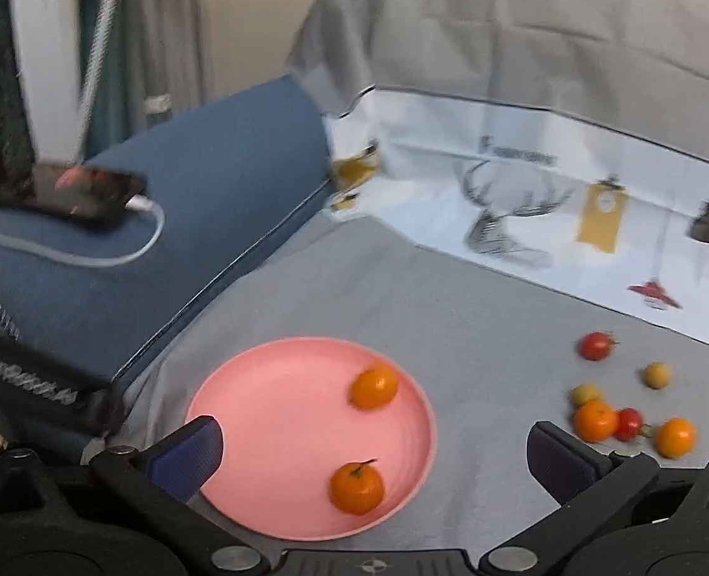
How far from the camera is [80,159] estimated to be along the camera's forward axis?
731 mm

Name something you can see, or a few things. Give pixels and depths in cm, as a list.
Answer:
- stem (360, 466): 31.9 cm
- pink plate (280, 432): 37.1 cm

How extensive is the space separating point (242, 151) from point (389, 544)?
43.9cm

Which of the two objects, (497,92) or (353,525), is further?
(497,92)

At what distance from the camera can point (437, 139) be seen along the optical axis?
2.300 ft

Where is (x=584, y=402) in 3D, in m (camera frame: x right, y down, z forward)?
(0.214, 0.105, 0.391)

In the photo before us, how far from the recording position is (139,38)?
2.448 feet

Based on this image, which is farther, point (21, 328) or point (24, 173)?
point (24, 173)

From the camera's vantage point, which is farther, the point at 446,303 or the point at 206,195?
the point at 446,303

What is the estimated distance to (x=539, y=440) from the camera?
12.1 centimetres

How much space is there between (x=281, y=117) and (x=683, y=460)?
0.624 meters

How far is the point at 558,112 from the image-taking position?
60.9 centimetres

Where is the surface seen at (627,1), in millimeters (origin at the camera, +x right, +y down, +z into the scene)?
(391, -430, 511)

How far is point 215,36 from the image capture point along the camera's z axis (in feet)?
3.269

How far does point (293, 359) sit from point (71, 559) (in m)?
0.379

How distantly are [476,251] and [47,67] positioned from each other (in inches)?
40.77

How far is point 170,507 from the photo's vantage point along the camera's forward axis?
70 millimetres

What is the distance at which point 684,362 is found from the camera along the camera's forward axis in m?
0.441
